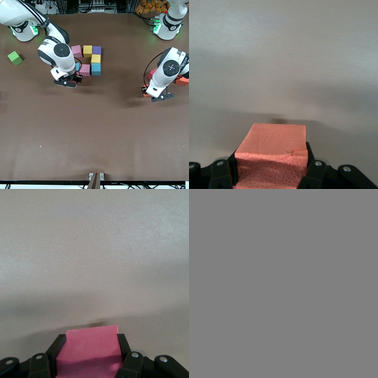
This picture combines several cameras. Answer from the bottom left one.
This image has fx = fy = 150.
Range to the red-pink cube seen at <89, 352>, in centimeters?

12.4

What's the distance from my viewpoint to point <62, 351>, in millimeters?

131

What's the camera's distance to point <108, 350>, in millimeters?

124

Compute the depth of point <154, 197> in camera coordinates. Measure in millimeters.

196

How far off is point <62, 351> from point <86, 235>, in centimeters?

14.3

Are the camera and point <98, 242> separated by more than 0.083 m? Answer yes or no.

Yes

